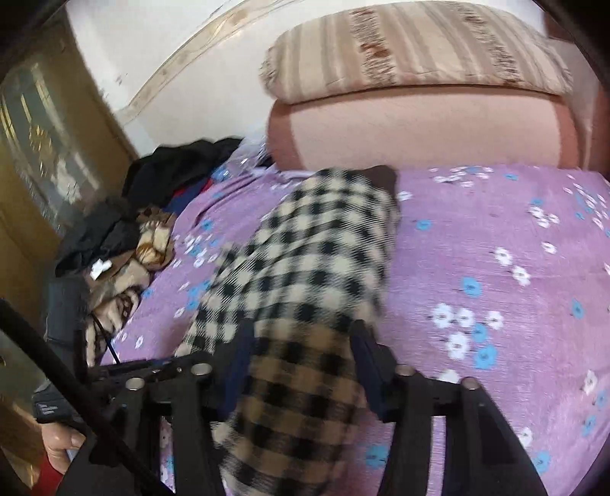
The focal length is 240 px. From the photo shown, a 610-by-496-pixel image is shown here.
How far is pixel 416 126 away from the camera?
34.6 centimetres

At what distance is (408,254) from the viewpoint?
0.258m

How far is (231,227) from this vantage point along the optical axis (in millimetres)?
452

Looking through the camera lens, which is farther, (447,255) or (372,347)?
(447,255)

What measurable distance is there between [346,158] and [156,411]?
0.495m

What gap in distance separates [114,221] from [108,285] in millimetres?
171

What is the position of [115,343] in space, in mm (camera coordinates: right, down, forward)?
(-377, 162, 344)

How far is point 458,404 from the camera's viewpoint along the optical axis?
0.056 meters

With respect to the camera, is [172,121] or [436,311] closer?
[436,311]

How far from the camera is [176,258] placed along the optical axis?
0.457m

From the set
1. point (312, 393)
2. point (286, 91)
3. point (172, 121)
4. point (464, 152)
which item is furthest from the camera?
point (172, 121)

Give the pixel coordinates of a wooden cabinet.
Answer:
[45, 133]

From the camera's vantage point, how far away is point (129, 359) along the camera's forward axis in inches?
11.77

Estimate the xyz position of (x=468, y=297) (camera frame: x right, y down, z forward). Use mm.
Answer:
(168, 34, 191)

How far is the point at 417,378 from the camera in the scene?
0.222 feet

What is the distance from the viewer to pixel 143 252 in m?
0.448

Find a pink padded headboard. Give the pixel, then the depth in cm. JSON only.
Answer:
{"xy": [419, 130], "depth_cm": 34.9}

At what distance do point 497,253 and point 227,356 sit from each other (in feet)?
0.940

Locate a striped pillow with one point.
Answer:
[415, 53]

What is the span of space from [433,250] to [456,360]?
135 mm
